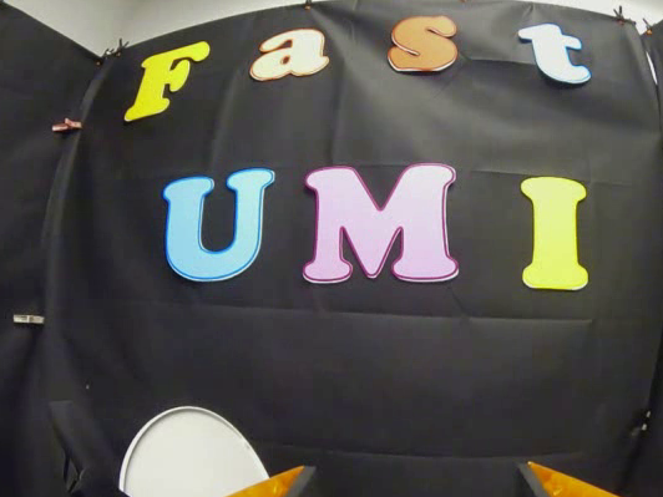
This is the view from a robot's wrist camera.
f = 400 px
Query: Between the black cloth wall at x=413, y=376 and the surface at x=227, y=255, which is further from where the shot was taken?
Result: The surface at x=227, y=255.
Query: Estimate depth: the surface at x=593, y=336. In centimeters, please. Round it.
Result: 79 centimetres.
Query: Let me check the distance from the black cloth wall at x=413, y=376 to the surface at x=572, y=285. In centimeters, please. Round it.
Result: 46 centimetres.
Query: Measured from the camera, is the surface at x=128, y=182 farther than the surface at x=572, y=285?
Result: Yes.
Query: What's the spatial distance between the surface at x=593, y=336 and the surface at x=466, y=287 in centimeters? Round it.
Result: 35 centimetres.
